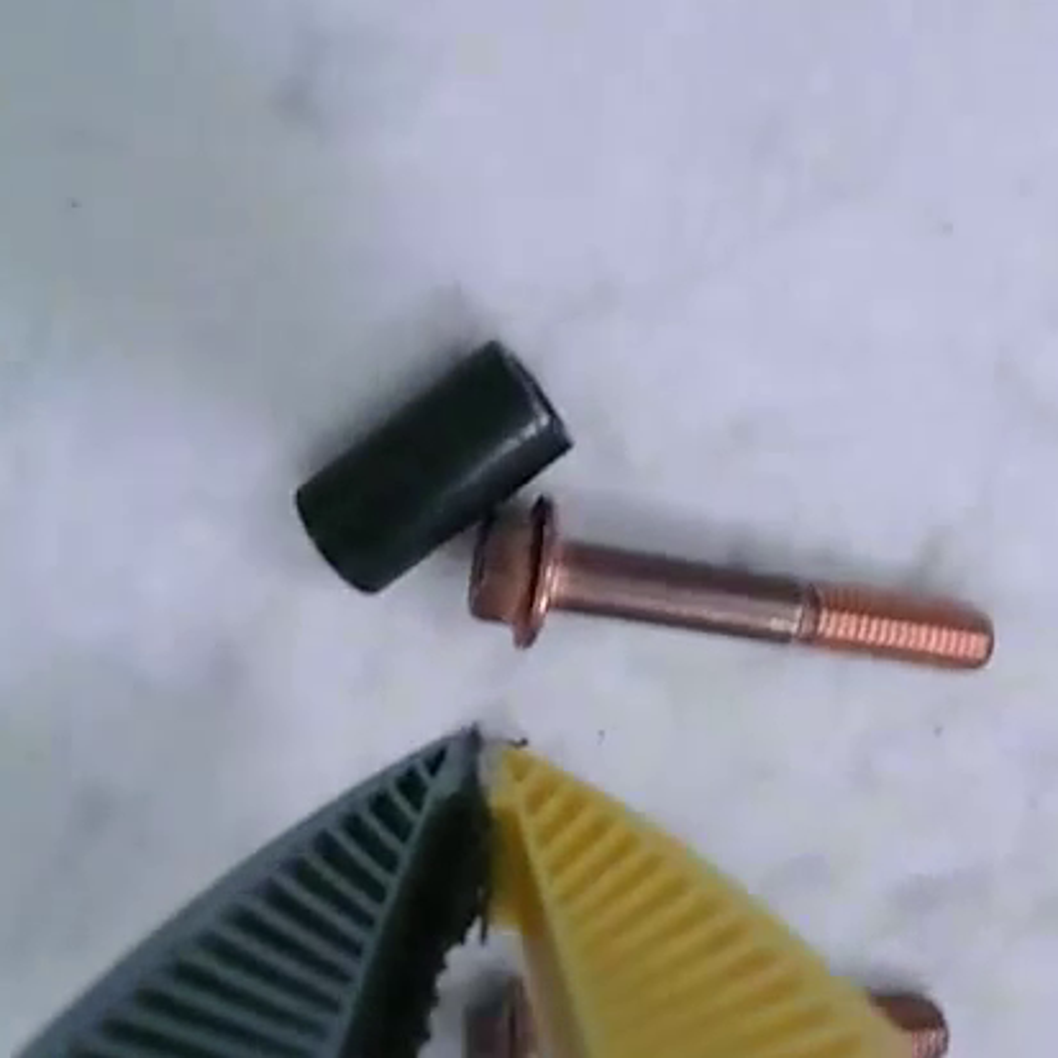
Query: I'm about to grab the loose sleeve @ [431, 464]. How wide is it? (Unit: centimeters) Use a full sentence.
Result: Width-wise, the loose sleeve @ [431, 464] comes in at 1.7 centimeters.
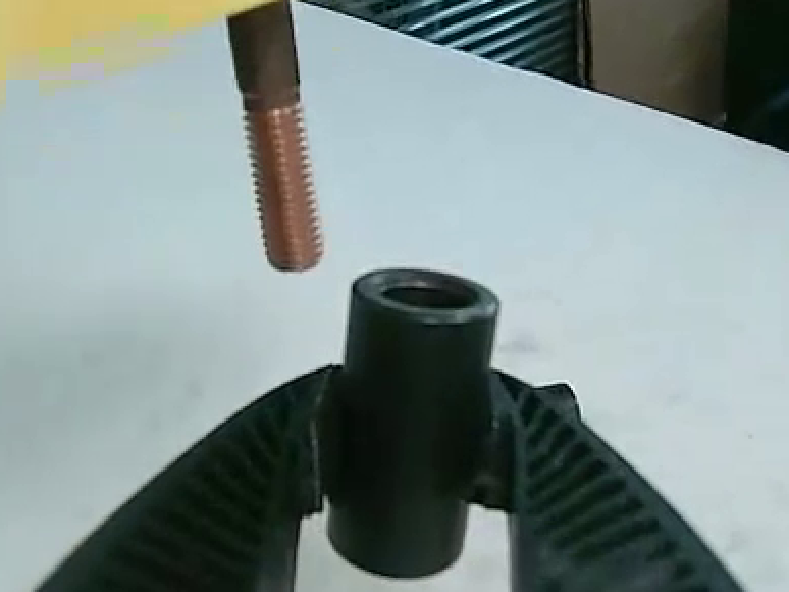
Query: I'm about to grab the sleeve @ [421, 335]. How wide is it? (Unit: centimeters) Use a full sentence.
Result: Width-wise, the sleeve @ [421, 335] comes in at 2.4 centimeters.
